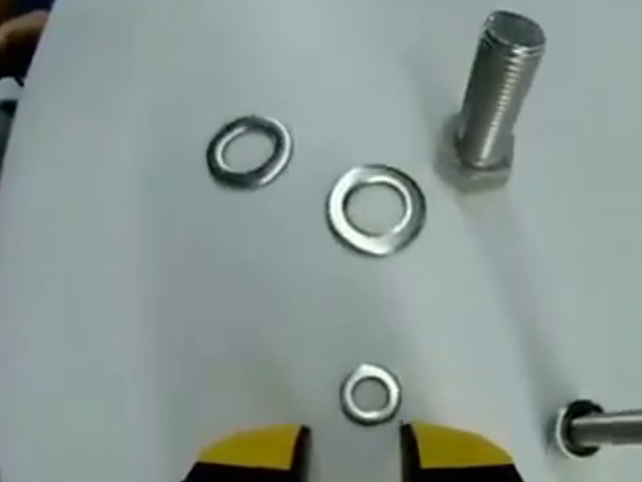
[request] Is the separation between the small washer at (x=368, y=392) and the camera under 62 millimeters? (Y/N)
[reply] N
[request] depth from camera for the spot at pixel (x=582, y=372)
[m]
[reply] 0.121 meters
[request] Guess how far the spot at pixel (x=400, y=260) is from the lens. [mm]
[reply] 146 millimeters
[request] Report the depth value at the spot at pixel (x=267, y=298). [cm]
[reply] 14.5 centimeters
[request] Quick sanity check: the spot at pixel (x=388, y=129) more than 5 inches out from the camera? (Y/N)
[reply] Y
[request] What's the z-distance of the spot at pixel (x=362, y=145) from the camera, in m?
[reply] 0.167 meters
